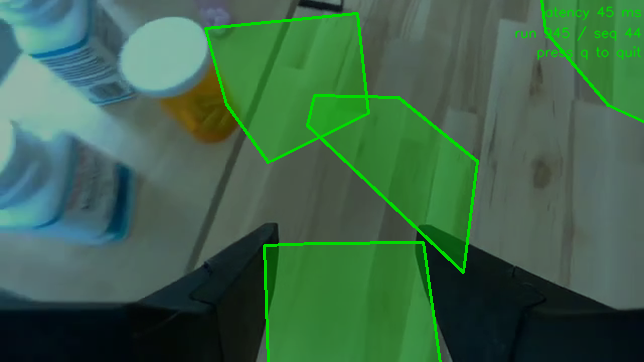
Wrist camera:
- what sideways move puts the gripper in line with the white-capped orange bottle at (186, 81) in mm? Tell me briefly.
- Probably 78 mm left.
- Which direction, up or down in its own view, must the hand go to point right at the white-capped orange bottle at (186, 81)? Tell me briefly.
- Move the hand up.
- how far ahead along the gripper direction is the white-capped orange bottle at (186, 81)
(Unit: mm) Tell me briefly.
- Estimated 71 mm.
